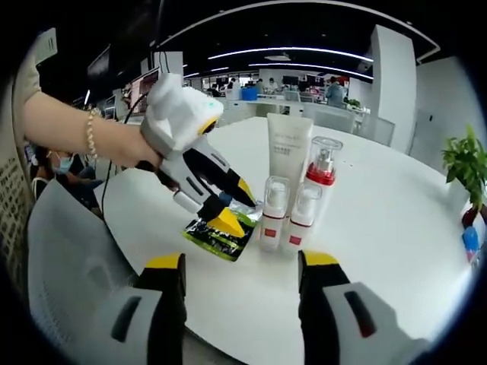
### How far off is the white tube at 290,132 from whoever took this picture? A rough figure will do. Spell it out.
seven inches

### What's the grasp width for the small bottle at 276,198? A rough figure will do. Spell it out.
one inch

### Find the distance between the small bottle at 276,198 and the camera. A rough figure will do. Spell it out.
seven inches

